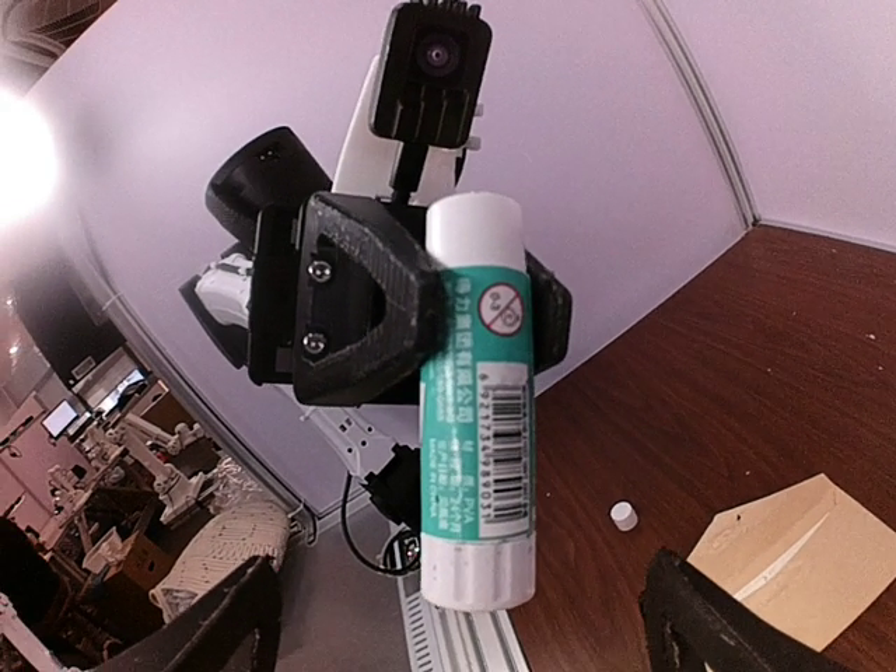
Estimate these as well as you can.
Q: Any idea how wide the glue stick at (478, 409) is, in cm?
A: 2.1 centimeters
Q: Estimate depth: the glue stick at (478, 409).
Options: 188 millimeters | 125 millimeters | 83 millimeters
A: 83 millimeters
